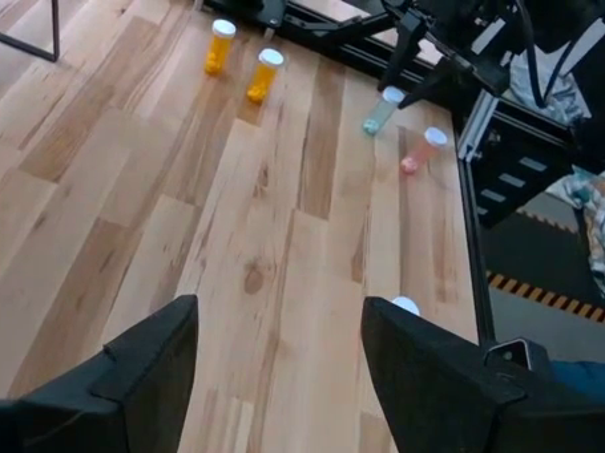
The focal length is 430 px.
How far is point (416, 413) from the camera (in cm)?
8.0
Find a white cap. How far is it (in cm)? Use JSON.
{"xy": [224, 27], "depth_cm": 49.8}
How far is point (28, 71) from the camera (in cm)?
45.1
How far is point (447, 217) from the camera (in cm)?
54.2
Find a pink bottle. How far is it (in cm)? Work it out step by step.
Position in the image: (434, 144)
Opposite edges: (402, 171), (442, 131)
Size in pixels = √((442 - 402)² + (171 - 131)²) = 57 px
True size ≈ 6.6 cm
Distance from the camera = focal length · true size / size in pixels = 430 · 6.6 / 57 = 49.8 cm
